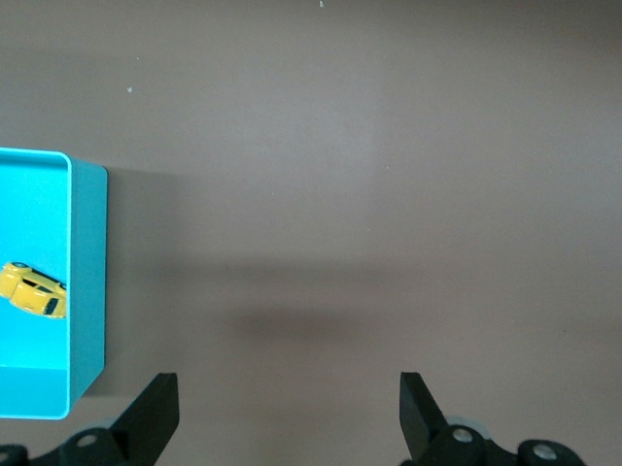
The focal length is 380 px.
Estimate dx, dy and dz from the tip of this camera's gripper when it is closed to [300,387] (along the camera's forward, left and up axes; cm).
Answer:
(41.2, 1.0, -16.9)

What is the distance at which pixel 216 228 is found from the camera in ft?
1.766

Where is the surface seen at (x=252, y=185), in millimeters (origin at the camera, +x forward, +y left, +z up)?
(533, 87, 72)

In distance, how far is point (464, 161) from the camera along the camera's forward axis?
0.541m

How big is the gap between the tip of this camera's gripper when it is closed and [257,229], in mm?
390

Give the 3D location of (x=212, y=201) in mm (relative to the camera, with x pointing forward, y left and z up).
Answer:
(533, 144, 51)

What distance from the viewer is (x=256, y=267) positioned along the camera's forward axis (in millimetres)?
548

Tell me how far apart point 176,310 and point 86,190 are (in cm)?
20.3

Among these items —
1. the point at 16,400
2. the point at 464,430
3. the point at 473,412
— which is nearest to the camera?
the point at 464,430

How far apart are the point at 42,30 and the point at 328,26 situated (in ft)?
1.239

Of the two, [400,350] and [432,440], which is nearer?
[432,440]

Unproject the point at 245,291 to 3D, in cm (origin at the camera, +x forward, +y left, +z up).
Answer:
(55.3, 10.0, -8.0)

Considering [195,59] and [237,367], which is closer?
[195,59]

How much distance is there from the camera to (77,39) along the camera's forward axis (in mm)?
497

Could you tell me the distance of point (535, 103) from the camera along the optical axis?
0.534 meters

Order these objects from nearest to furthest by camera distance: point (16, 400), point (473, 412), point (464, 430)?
point (464, 430), point (16, 400), point (473, 412)

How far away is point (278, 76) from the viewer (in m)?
0.514

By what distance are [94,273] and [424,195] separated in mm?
469

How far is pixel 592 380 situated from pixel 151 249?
0.713m

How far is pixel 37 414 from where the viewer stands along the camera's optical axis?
465mm

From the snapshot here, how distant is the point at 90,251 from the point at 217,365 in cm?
24.0

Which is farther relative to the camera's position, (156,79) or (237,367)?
(237,367)

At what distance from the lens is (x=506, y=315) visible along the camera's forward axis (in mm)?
575

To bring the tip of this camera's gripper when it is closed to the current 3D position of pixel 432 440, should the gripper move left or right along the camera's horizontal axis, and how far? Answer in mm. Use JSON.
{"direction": "right", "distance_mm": 45}

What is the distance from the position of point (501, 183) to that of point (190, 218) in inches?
17.83

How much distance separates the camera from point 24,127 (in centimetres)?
50.9

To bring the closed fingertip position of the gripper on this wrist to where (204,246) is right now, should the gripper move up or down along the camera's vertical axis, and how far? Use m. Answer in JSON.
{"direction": "up", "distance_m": 0.049}
